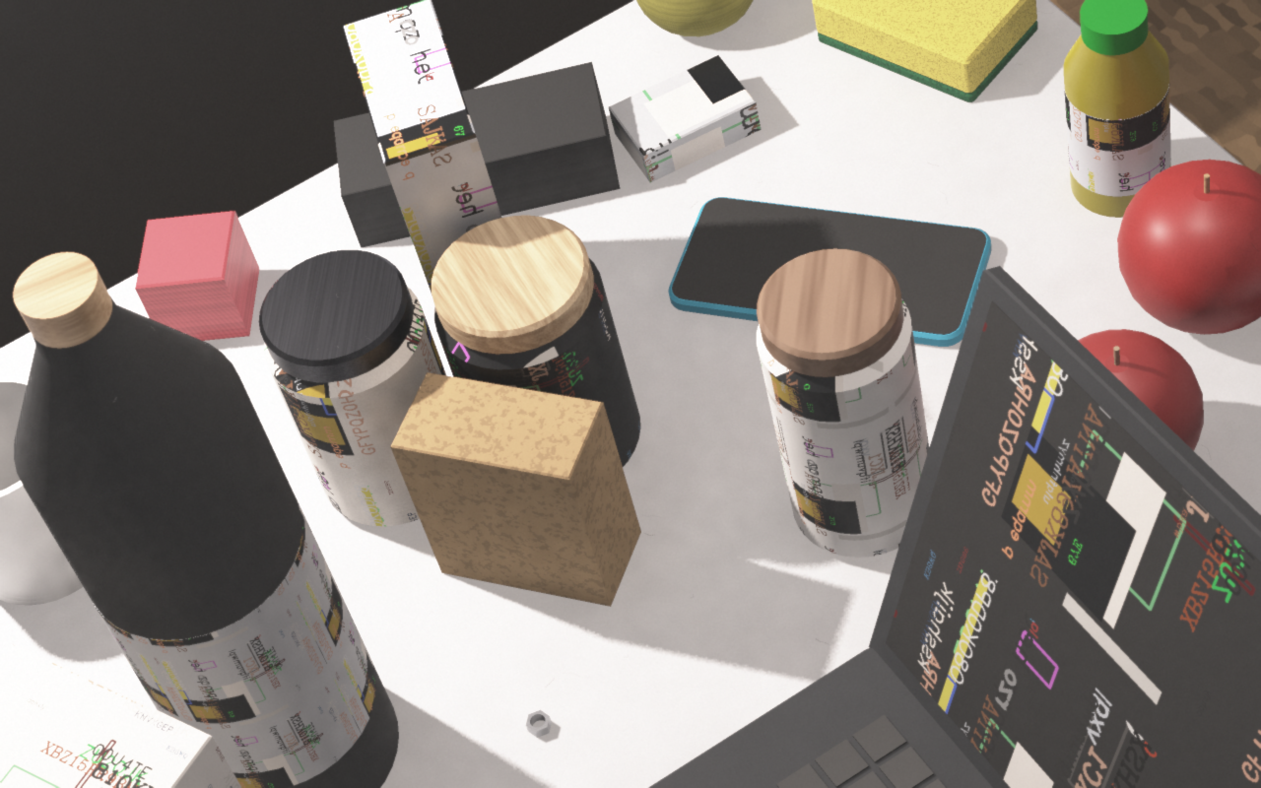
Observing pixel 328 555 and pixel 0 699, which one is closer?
pixel 0 699

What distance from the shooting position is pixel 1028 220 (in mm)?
1244

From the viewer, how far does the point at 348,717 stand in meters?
1.065

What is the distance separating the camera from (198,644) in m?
0.985

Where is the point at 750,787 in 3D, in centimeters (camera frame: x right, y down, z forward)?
(4.9, 16.2, 106.3)

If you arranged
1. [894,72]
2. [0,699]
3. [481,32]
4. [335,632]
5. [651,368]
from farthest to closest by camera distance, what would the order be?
[481,32], [894,72], [651,368], [335,632], [0,699]

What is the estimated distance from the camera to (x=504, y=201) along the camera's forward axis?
4.263ft

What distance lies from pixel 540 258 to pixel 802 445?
142 mm

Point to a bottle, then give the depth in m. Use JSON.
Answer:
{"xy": [1115, 105], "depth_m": 1.177}

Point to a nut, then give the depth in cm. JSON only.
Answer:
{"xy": [536, 718], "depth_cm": 111.4}

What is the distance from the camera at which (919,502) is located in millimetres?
1040

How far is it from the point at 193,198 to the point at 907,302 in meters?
0.567

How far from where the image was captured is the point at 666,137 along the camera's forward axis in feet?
4.238

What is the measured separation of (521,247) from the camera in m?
1.124

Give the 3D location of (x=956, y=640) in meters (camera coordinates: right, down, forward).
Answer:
(0.131, 0.099, 1.040)

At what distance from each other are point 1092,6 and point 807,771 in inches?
14.68

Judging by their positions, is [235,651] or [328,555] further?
[328,555]

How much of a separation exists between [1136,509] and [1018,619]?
93 mm

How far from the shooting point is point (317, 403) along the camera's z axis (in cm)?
112.1
